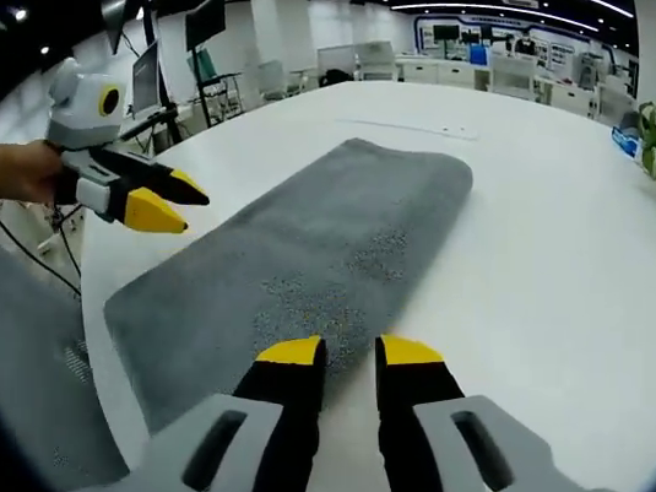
Q1. closer one? the table at 549,255 / the spot at 536,106
A1. the table at 549,255

Q2. In three-dimensional space, how far apart are the spot at 162,322 and the table at 549,255?
A2. 314 mm

Q3. Camera-to-spot at 185,388 range?
A3. 121 mm

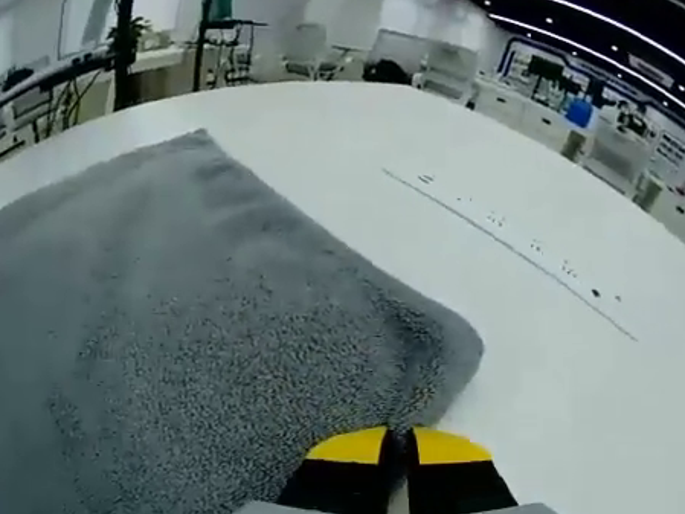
Q4. closer one? the towel at 144,342 / the spot at 540,159
A4. the towel at 144,342

Q5. In three-dimensional space, how far apart are the towel at 144,342 and the spot at 540,159?
A5. 667 mm

Q6. Camera-to-spot at 618,165 range?
A6. 1626 mm

